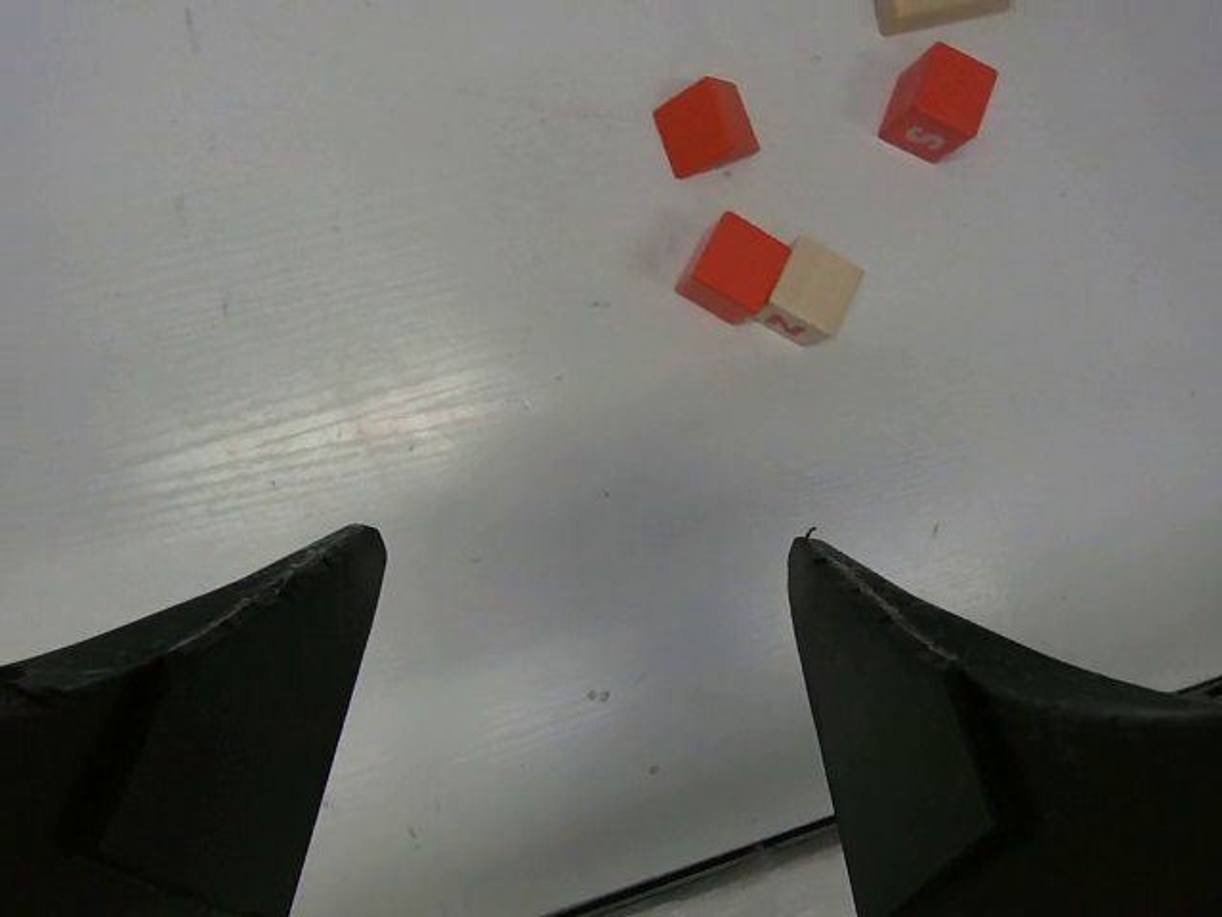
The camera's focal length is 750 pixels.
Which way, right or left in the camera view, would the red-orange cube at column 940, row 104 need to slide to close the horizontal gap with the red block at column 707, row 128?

left

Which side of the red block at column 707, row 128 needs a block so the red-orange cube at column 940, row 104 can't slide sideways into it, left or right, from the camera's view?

right

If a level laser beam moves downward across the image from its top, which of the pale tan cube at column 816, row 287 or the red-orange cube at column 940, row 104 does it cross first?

the red-orange cube

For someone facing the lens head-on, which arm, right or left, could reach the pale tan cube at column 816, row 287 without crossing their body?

left

